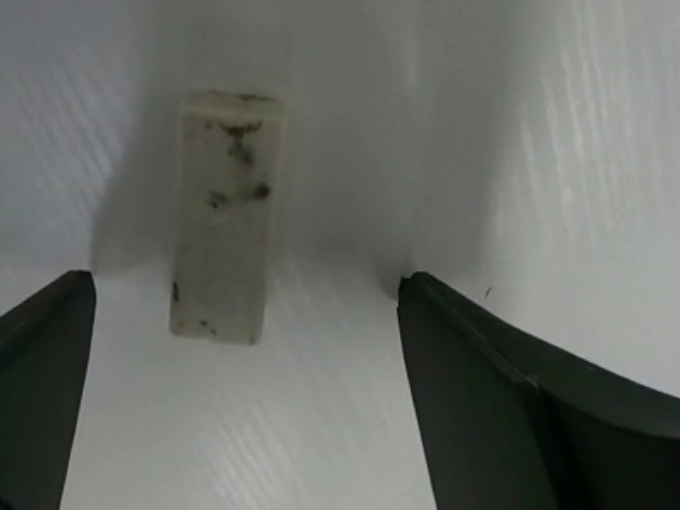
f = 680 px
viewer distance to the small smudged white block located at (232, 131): 5.1 inches.
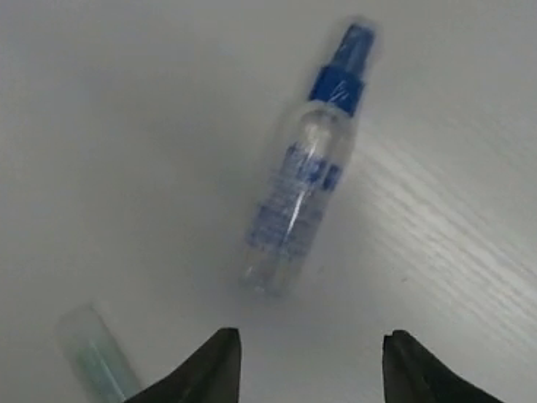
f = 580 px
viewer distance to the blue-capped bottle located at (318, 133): 10.2 inches.
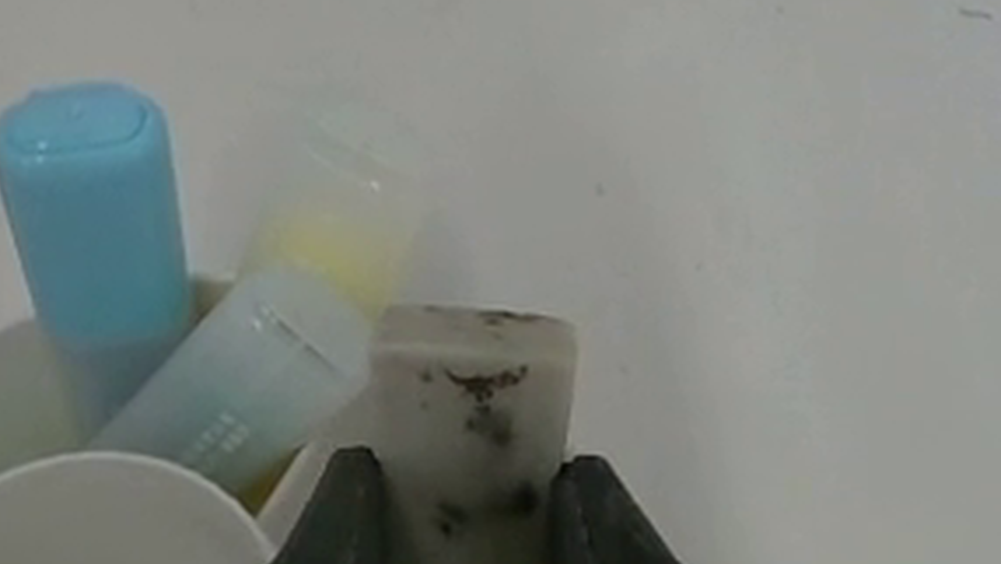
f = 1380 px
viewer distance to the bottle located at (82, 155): 7.2 inches.
